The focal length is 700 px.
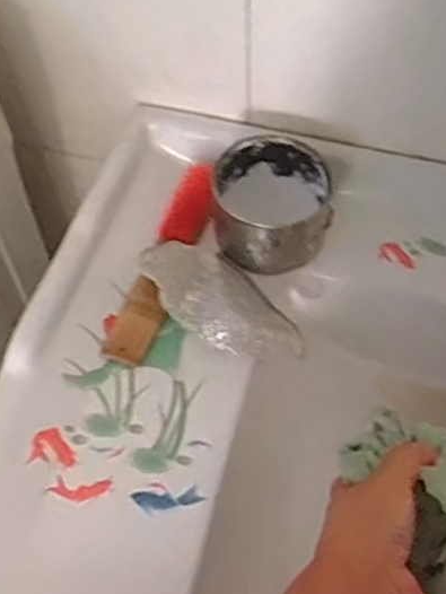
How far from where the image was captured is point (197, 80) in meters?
0.636

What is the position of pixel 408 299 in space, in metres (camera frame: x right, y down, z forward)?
(0.169, 0.002, 0.638)

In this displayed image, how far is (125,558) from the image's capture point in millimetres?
507

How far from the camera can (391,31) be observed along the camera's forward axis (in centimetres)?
54.3

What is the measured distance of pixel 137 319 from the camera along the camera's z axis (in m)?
0.593

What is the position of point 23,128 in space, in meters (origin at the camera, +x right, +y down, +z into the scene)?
(-0.212, -0.180, 0.743)

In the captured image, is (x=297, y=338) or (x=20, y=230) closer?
(x=297, y=338)

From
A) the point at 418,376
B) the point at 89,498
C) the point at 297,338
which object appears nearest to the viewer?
the point at 89,498

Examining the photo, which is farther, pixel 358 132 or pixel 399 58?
pixel 358 132

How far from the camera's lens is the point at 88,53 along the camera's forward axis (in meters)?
0.650

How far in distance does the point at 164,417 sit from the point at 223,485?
0.221 ft

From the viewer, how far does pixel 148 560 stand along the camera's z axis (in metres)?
0.508

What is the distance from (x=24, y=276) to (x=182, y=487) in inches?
12.96

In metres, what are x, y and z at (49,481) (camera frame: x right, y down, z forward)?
(-0.122, 0.128, 0.530)

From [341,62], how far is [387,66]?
0.041 meters

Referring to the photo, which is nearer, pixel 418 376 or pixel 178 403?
pixel 178 403

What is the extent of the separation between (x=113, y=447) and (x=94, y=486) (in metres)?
0.029

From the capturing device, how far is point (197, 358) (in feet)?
1.871

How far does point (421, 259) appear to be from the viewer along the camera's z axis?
0.627 m

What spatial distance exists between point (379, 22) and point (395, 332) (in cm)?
29.0

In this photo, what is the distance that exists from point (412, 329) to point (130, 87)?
356 millimetres

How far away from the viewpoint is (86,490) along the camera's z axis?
0.530m

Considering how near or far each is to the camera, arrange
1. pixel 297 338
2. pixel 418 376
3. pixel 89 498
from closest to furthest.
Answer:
pixel 89 498, pixel 297 338, pixel 418 376
